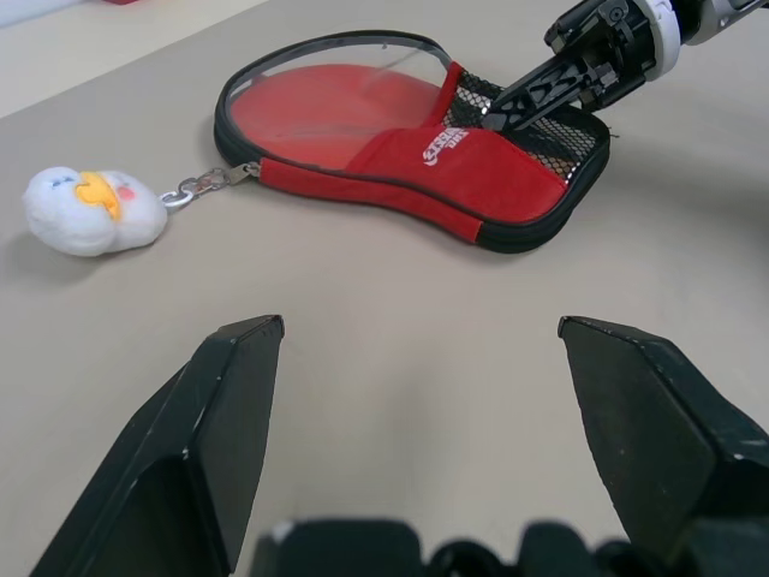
Set the gripper width for the small white plush toy: how wide is it?
Answer:
4.2 cm
What's the camera depth reading for the small white plush toy?
Answer:
22.9 cm, roughly.
